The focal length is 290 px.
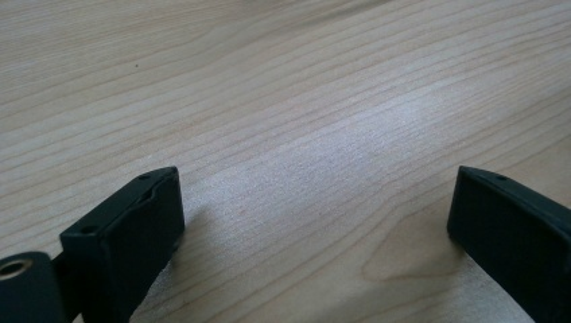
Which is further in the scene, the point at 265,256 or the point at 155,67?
the point at 155,67

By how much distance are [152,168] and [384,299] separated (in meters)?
0.09

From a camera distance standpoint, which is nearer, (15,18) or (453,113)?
(453,113)

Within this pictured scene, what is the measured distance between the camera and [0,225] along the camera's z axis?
0.10m

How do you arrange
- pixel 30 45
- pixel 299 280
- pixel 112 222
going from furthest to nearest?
pixel 30 45 > pixel 299 280 > pixel 112 222

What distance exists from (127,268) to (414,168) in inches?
3.84

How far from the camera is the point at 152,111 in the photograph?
12.5cm

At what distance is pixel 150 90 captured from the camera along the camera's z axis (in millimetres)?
130

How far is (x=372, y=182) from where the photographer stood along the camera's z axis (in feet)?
0.35

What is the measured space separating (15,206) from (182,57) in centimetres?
8.9

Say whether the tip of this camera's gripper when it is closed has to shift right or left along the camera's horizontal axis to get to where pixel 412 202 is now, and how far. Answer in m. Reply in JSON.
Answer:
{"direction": "right", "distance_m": 0.036}

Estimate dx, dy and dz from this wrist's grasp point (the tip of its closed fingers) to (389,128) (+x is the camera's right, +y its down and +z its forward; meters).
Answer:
(0.033, -0.021, 0.005)

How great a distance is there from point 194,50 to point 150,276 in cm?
10.7

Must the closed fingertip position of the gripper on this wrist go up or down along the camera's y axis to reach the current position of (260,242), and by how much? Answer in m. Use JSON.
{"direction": "down", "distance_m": 0.020}

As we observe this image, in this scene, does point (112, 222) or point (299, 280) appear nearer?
point (112, 222)

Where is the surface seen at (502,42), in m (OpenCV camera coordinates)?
(0.104, -0.057, 0.139)

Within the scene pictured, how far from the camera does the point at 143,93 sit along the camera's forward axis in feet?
0.42

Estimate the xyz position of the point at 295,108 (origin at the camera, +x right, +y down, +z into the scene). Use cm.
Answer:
(0.4, -2.3, 12.4)

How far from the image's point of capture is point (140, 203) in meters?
0.07

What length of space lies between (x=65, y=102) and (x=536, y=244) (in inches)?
6.68

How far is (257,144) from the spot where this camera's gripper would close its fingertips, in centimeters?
2.5

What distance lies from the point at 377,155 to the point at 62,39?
0.16 m

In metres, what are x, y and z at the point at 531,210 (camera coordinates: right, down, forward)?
(0.052, 0.010, 0.061)

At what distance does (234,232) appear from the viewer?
0.10 meters

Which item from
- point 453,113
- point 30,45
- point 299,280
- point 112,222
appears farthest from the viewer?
point 30,45

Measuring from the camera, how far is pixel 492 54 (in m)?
0.14

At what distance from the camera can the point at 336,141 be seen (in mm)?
116
